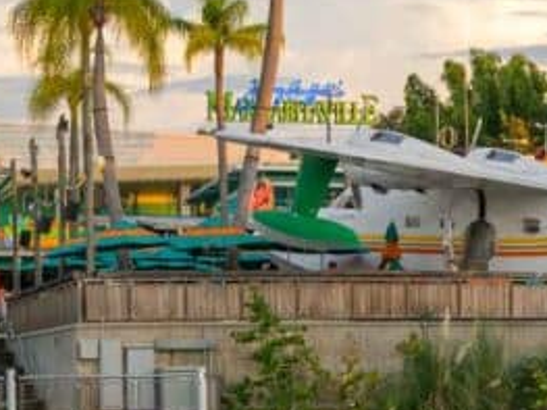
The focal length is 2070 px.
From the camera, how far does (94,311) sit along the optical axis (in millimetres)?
41277

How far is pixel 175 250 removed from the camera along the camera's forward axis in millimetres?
46217

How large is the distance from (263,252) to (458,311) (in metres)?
6.15

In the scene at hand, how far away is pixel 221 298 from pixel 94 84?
614 inches

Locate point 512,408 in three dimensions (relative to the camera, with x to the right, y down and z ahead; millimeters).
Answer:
(4582, 3922, 40778)

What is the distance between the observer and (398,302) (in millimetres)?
42083

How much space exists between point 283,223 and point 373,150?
105 inches

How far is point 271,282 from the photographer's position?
41634mm

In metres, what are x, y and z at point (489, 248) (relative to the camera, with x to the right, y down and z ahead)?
(4.99, 1.01, 48.93)

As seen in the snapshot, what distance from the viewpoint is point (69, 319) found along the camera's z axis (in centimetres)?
4226

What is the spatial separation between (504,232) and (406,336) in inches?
338

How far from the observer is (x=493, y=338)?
41210mm

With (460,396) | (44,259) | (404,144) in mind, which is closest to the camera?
(460,396)

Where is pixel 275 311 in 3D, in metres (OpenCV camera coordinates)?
(0.03, 2.11, 41.53)

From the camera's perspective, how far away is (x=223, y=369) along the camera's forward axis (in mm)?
41092

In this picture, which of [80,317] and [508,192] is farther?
[508,192]

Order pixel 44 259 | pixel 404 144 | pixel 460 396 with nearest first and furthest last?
1. pixel 460 396
2. pixel 404 144
3. pixel 44 259

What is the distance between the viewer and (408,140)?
4842 cm

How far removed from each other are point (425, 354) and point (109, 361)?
621 centimetres

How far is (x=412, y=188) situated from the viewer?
163 ft

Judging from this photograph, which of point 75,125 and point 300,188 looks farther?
point 75,125

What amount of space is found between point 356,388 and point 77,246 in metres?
14.2

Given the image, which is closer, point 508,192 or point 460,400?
point 460,400
